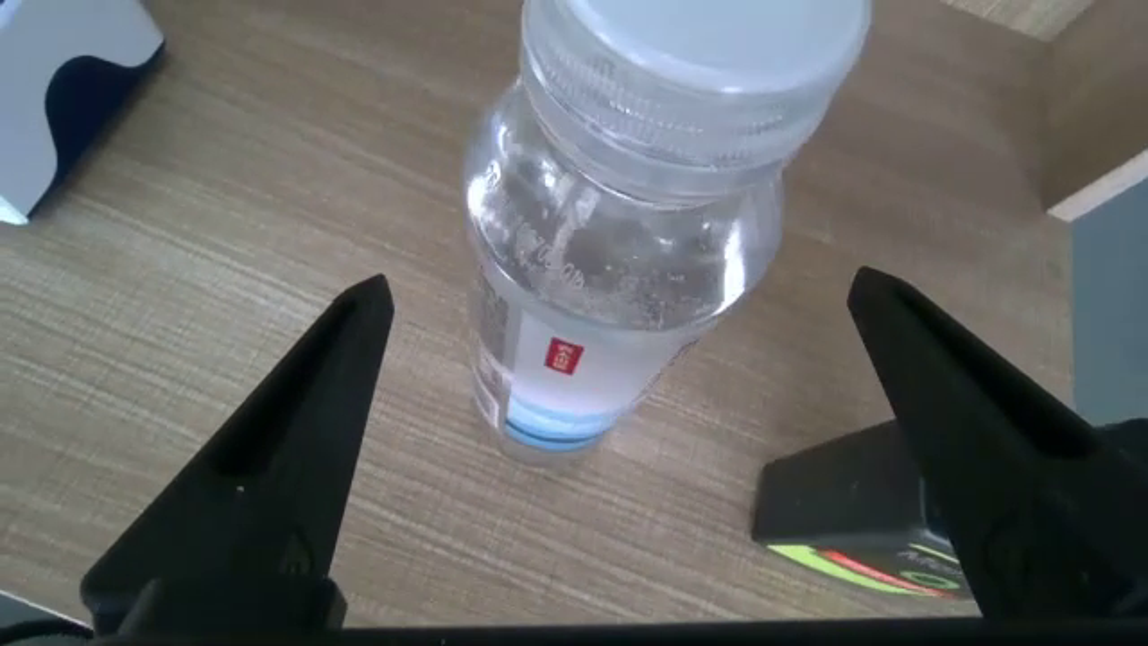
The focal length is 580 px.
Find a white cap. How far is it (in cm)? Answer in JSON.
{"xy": [695, 81], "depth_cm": 6.0}
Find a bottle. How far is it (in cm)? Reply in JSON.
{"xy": [643, 131], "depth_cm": 6.7}
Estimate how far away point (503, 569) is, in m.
0.226
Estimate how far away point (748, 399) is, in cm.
26.7
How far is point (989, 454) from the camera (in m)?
0.079
